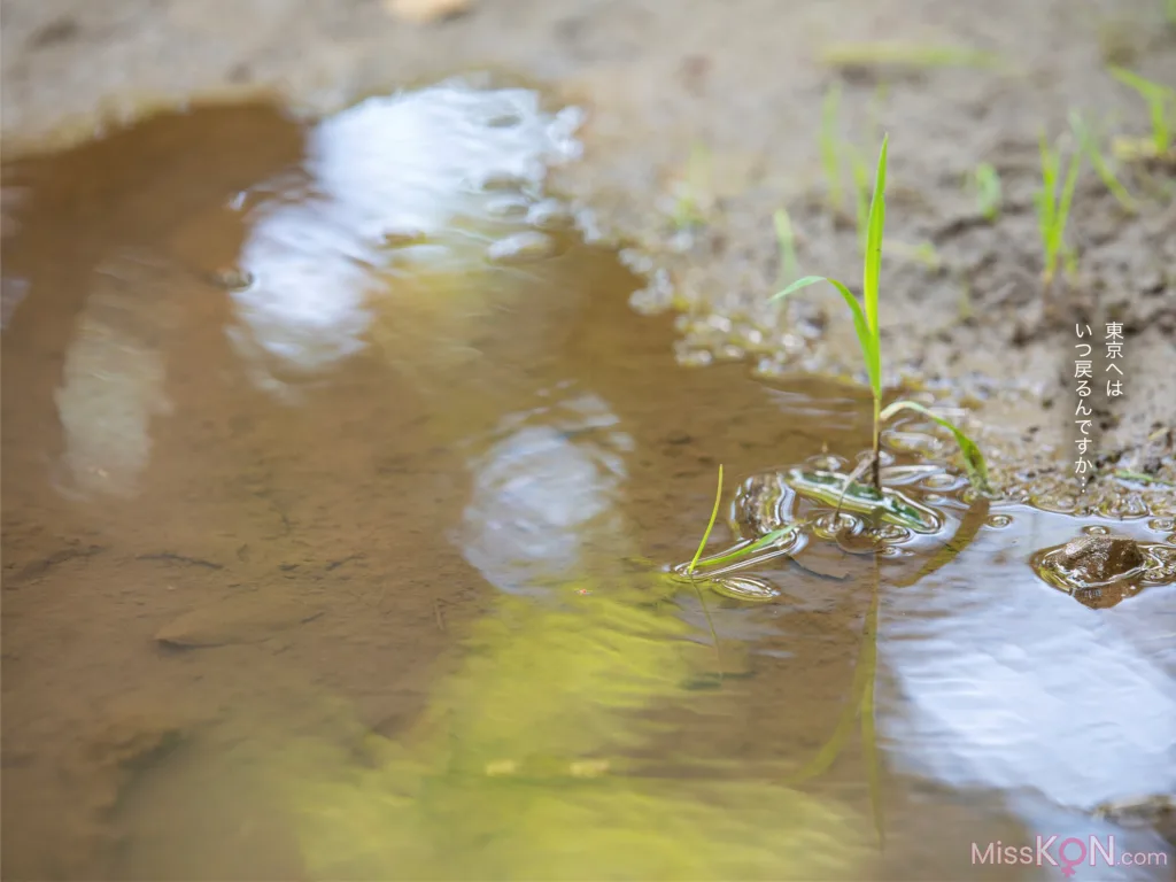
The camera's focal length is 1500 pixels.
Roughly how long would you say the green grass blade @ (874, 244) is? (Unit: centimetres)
~6.3 centimeters

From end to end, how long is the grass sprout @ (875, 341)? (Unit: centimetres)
~9.9 centimeters

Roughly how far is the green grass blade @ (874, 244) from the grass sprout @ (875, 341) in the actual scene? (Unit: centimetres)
~2.7 centimeters

